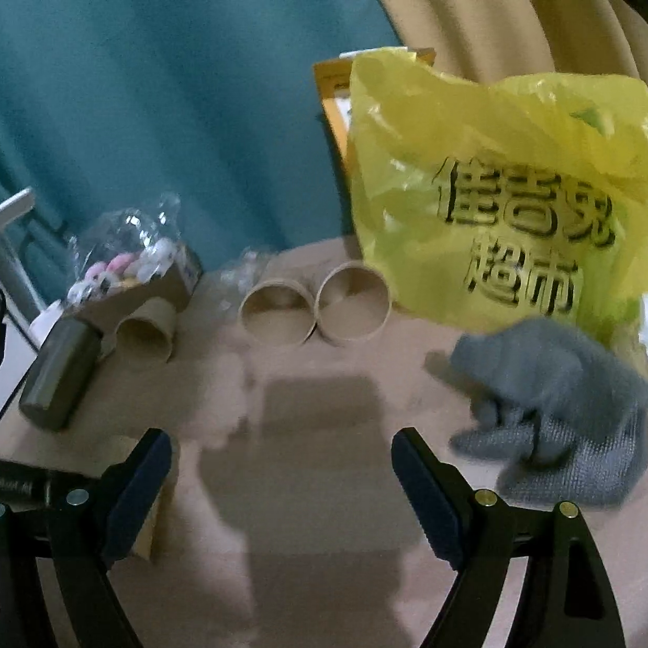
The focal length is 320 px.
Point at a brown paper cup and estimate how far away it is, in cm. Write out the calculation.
Position in the image: (354, 296)
Edge pixels: (314, 311), (389, 293)
Span in the image = √((389 − 314)² + (311 − 293)²) = 77 px
Actual span ≈ 7.2 cm
Depth = focal length × actual span / span in the image = 320 × 7.2 / 77 = 29.9 cm
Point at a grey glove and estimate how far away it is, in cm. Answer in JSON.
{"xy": [540, 435], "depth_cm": 13.0}
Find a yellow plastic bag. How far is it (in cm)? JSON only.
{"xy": [505, 201], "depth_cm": 19.3}
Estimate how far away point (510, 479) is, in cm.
14.2
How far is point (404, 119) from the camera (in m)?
0.199
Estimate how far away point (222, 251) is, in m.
0.531
